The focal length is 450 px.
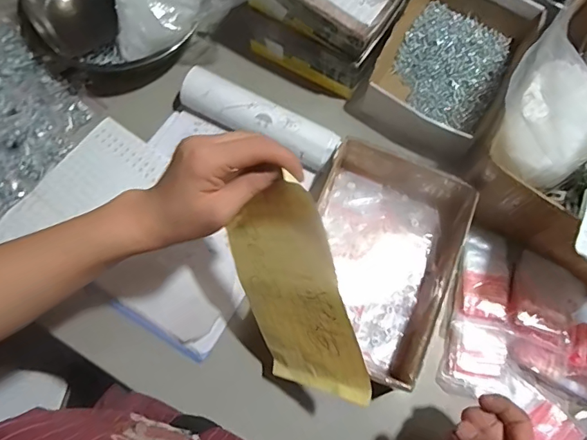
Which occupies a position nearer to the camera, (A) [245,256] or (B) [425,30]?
(A) [245,256]

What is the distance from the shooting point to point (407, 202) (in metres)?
0.581

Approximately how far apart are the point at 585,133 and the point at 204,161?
440 millimetres

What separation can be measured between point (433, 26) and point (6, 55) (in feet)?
1.956

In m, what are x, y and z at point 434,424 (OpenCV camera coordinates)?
(0.161, 0.233, 0.512)

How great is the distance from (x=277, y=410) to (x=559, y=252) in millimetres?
387

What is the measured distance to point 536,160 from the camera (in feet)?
1.656

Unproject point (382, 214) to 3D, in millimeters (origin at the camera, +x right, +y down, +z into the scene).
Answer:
(111, -7, 565)

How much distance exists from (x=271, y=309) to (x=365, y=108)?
0.329m

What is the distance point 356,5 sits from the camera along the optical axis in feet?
1.882

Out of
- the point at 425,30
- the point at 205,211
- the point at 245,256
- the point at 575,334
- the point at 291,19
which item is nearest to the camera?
the point at 205,211

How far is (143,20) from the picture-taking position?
1.904 ft

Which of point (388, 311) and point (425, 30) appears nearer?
point (388, 311)

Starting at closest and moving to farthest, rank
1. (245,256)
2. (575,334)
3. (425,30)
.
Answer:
(245,256) < (575,334) < (425,30)

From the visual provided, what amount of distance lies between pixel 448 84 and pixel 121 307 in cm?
52.5

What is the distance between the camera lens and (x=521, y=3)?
0.629 meters

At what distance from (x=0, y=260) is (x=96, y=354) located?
8.09 inches

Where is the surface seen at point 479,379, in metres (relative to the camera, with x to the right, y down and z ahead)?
(0.215, 0.185, 0.518)

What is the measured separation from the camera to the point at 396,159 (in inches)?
21.72

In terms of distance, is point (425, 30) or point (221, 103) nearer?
point (221, 103)

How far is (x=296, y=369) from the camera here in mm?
465

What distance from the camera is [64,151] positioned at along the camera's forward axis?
0.607m

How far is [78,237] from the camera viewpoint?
359 millimetres
